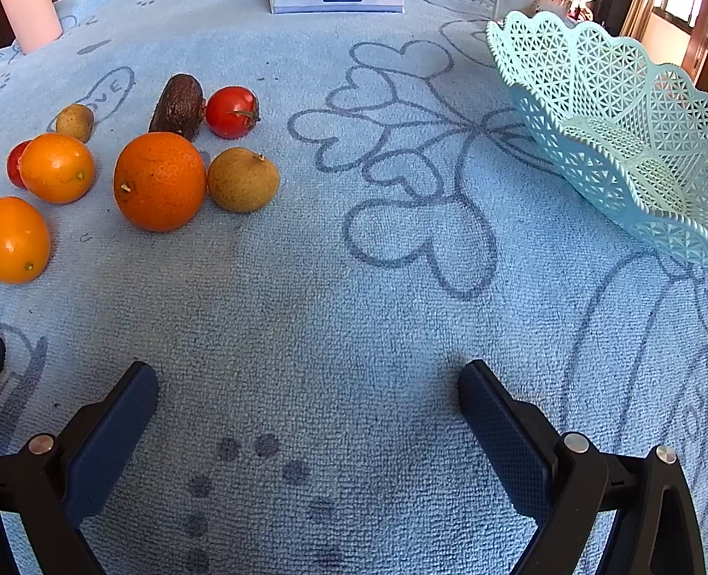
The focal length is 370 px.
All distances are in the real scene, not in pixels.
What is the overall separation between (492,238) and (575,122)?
13.6cm

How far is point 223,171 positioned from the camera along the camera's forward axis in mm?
127

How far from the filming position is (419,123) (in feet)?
0.590

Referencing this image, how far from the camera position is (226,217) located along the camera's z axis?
140mm

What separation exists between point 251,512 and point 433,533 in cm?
5.1

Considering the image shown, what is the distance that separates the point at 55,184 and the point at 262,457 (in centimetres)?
14.5

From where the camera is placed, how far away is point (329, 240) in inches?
5.41

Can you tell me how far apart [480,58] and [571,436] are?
26.5cm

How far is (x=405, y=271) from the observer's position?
133mm

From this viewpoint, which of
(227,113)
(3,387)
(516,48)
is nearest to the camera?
(3,387)

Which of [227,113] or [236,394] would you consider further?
[227,113]

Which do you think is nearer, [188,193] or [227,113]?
[188,193]

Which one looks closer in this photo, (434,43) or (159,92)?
(159,92)

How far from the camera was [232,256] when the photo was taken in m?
0.130

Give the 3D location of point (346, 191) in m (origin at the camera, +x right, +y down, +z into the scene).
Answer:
(-0.003, -0.040, 0.151)

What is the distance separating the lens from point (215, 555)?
0.252 feet

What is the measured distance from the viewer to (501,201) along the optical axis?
156mm

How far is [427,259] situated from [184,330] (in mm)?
90

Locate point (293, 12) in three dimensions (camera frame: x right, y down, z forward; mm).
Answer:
(-46, -243, 261)

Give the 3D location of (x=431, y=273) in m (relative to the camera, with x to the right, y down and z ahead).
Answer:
(0.028, -0.005, 0.133)

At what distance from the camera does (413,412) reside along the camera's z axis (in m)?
0.107

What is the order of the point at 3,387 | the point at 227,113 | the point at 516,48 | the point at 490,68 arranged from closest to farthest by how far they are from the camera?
the point at 3,387, the point at 227,113, the point at 516,48, the point at 490,68

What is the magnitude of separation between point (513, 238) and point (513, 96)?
6.3 centimetres
